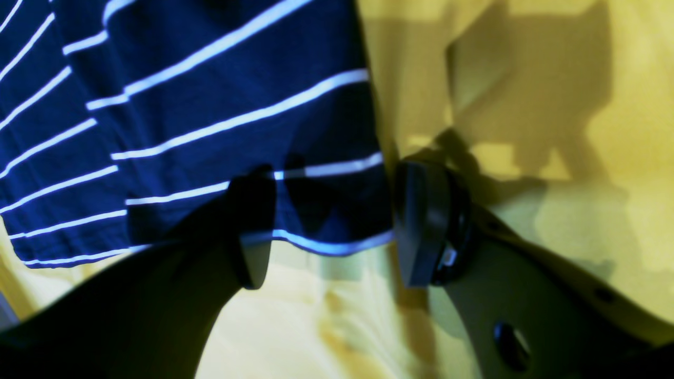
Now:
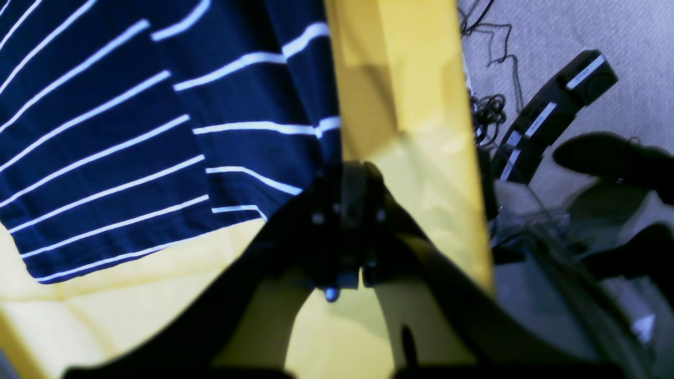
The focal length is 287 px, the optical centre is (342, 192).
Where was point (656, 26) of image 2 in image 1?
out of view
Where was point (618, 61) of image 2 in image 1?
out of view
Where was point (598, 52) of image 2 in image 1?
out of view
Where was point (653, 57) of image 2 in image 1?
out of view
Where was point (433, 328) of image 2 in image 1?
on the gripper
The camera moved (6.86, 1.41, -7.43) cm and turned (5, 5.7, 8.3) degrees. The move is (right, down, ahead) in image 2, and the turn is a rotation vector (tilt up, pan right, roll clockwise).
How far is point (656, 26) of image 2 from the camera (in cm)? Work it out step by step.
Match in image 1: out of view, so can't triangulate
Depth ~ 69.8 cm
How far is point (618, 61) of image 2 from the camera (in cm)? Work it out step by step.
Match in image 1: out of view, so can't triangulate
Depth ~ 74.4 cm
